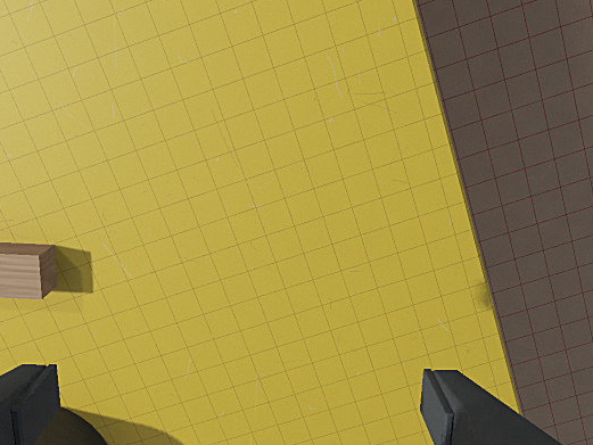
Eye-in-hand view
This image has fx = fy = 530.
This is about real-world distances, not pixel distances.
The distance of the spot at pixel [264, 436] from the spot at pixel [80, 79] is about 0.209 m.
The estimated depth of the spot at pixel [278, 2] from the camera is 0.235 m.
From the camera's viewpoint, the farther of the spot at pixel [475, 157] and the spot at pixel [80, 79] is the spot at pixel [475, 157].
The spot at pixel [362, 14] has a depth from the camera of 0.237 m.
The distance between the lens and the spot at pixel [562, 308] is 1.022 m.
